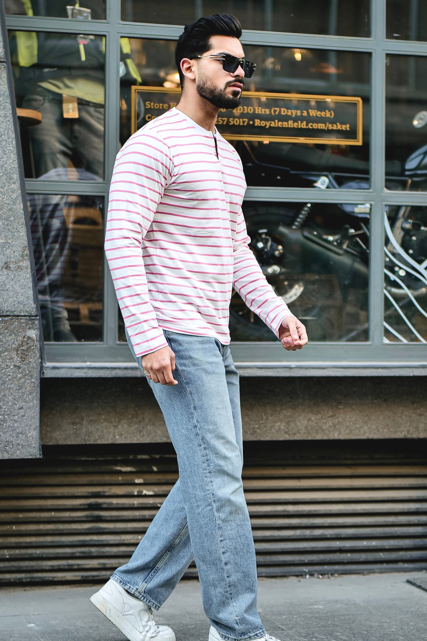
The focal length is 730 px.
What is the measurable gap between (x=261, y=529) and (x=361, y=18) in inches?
117

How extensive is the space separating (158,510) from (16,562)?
0.77 metres

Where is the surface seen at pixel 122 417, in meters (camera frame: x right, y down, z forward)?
(-0.47, 0.50, 3.78)

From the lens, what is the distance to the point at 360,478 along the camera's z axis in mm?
4156

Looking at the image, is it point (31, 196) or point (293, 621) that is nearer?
point (293, 621)

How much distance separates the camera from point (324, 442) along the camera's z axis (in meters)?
4.14

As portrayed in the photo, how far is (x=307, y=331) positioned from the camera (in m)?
4.17

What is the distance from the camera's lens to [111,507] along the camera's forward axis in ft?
12.7

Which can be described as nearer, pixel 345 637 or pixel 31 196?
pixel 345 637

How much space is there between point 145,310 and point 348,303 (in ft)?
6.51

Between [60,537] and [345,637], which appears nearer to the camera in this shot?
[345,637]

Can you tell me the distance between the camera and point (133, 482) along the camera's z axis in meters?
3.92

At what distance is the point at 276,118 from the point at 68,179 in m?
1.23

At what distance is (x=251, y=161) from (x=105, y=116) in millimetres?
843

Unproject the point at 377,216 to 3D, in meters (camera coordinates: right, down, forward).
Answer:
(0.94, -0.60, 4.25)

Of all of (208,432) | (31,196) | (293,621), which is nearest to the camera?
(208,432)

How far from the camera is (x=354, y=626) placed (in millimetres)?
3184

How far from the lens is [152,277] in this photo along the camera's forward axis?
106 inches

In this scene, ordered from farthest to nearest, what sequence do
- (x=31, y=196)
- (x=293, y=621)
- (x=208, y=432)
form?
(x=31, y=196) → (x=293, y=621) → (x=208, y=432)

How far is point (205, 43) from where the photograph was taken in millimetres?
2777

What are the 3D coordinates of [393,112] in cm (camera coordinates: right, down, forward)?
(105, -121, 430)

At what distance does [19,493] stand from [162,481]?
0.75m

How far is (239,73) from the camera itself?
2.77 meters
